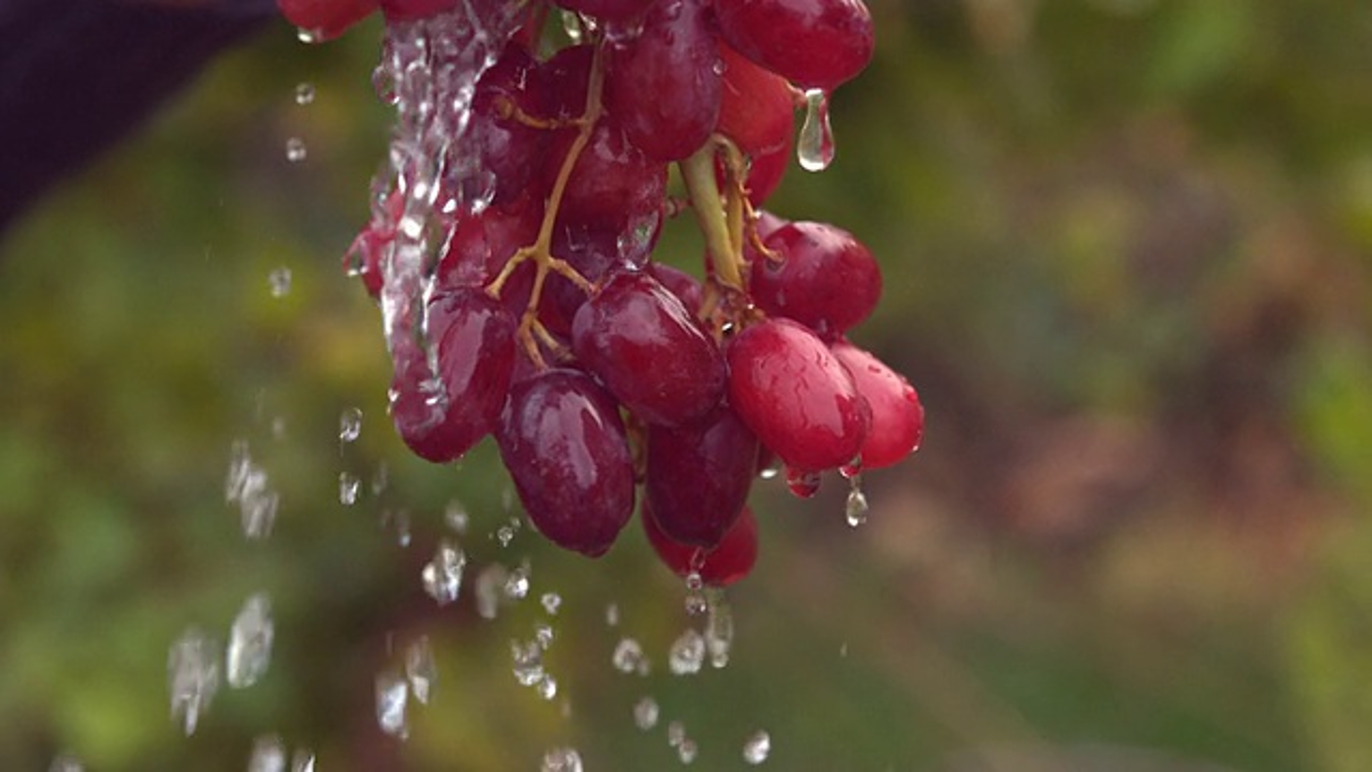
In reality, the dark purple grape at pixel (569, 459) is 0.015 m wide.
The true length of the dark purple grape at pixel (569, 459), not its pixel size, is 0.024 m.
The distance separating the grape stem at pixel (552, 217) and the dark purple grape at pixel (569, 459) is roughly 0.031 m.
